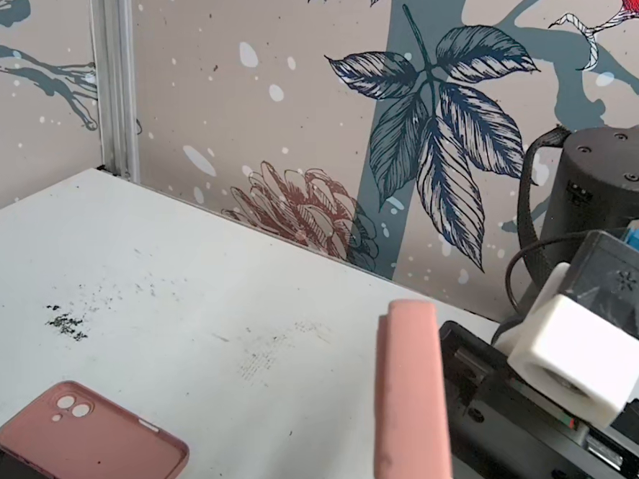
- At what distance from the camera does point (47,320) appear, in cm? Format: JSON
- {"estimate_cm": 59.8}
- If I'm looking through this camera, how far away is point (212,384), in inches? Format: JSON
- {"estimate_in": 21.8}
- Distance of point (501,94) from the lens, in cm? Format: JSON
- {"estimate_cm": 61.4}
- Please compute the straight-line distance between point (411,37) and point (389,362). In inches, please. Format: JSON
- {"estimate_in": 24.3}
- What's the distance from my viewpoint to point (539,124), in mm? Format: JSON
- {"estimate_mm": 609}
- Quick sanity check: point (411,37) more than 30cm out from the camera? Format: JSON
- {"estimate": true}
